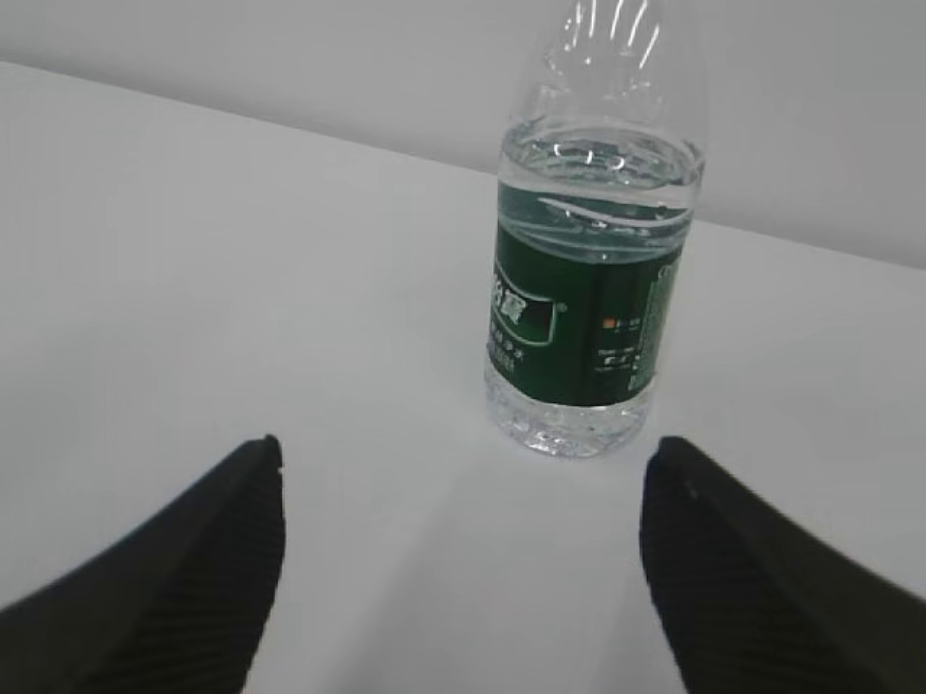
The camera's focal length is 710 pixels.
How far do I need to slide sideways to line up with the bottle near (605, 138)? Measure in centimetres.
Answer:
right: 4.2
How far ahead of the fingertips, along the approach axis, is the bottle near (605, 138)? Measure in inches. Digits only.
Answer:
3.8
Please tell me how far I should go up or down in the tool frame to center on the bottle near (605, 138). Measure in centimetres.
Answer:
up: 3.8
